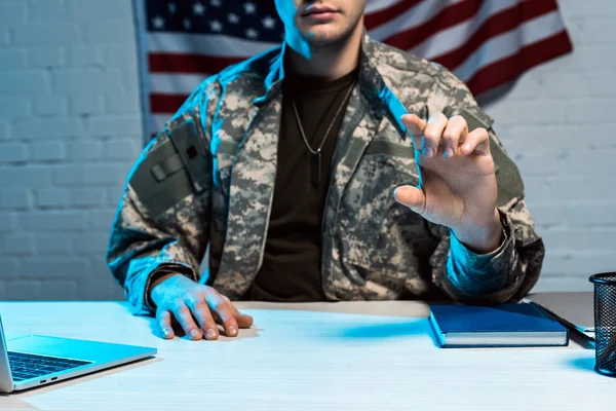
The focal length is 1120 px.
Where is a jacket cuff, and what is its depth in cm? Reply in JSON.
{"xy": [482, 264], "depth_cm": 143.4}
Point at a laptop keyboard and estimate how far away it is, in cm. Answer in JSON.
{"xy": [38, 365], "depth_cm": 119.4}
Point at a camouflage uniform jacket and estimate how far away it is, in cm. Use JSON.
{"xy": [359, 199], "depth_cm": 168.1}
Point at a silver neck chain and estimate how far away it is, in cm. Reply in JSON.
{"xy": [331, 123], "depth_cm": 175.9}
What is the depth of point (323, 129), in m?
1.761
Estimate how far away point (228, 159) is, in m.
1.719
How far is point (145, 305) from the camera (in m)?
1.518
